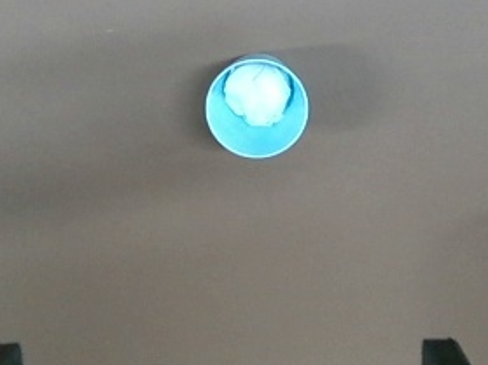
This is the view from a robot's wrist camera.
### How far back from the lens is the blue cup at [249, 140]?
56 cm from the camera.

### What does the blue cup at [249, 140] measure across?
roughly 8 cm

